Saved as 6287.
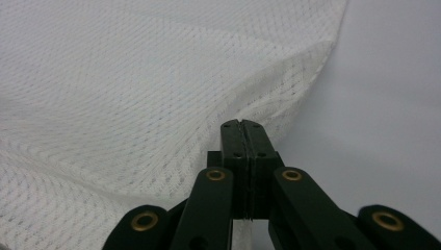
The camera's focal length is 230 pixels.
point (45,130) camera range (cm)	15.8
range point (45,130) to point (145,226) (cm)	14.8
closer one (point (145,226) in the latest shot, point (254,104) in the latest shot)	point (145,226) in the latest shot
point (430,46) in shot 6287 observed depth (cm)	16.7
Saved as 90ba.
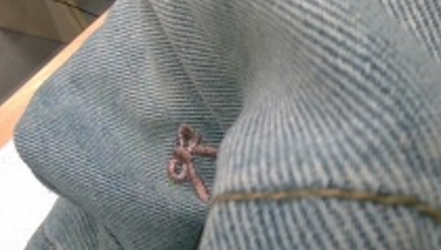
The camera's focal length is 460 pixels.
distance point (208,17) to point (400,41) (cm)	3.5
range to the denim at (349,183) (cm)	5.5
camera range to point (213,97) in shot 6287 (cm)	16.0
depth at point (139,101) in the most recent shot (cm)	10.3
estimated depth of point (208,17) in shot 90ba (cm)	8.2
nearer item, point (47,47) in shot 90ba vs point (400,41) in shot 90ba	point (400,41) in shot 90ba
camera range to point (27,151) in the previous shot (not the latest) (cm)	13.5
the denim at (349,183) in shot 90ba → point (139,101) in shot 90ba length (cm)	6.0
